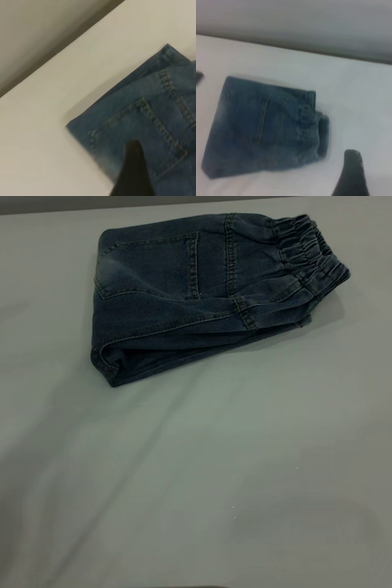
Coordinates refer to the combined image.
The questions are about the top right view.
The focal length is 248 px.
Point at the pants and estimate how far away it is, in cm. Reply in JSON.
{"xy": [261, 126], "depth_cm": 57.0}
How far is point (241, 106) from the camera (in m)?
0.595
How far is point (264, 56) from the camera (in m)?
0.695
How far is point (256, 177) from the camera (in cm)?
57.5
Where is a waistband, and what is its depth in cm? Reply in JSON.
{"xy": [313, 131], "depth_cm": 54.4}
